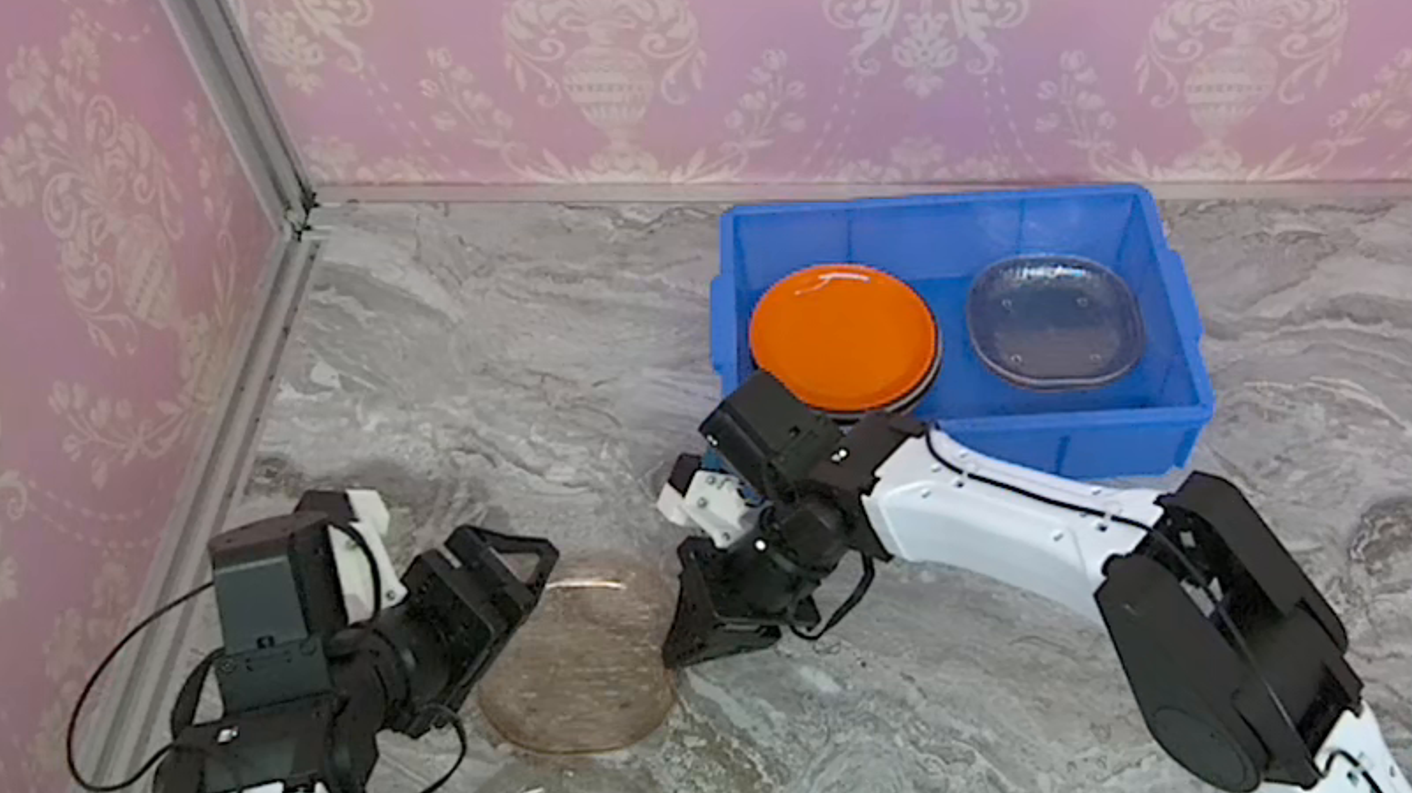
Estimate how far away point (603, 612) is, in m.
0.971
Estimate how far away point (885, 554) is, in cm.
76.6
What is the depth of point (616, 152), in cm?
124.6
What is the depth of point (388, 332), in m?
1.140
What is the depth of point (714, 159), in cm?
125.6
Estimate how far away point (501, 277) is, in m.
1.178
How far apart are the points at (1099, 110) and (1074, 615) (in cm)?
47.7
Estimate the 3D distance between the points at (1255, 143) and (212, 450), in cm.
97.5
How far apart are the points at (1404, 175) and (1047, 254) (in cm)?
39.3
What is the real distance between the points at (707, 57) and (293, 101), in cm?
38.7
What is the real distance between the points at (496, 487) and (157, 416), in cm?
28.8
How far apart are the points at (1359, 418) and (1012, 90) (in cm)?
40.9
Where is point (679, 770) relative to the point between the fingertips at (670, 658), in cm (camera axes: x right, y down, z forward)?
1.2, 6.5, -4.4
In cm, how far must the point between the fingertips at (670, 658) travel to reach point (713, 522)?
11.7
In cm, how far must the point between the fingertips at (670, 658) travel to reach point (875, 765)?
16.4
